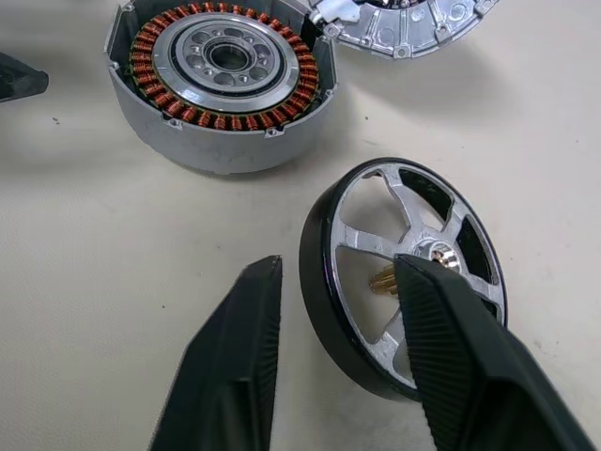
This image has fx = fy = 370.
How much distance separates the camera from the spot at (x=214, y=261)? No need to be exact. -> Close to 14 centimeters.
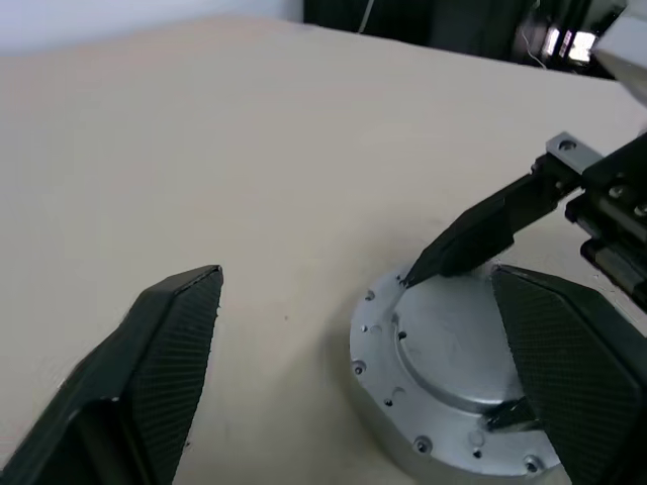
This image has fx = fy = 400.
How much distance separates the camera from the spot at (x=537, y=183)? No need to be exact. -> Close to 17 centimeters.
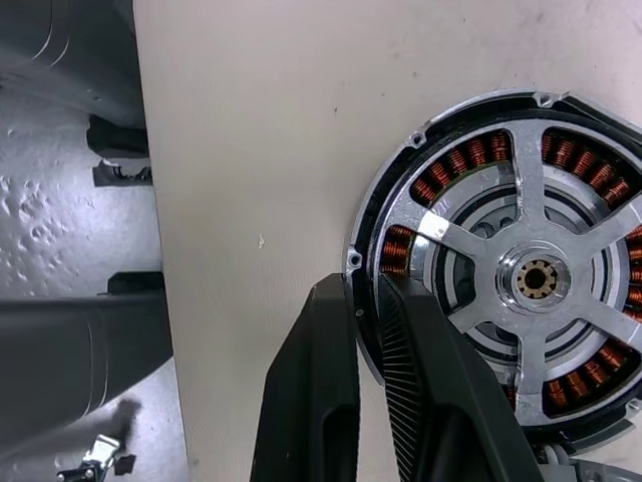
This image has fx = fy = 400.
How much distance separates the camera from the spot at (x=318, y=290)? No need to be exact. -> Close to 8 centimeters.
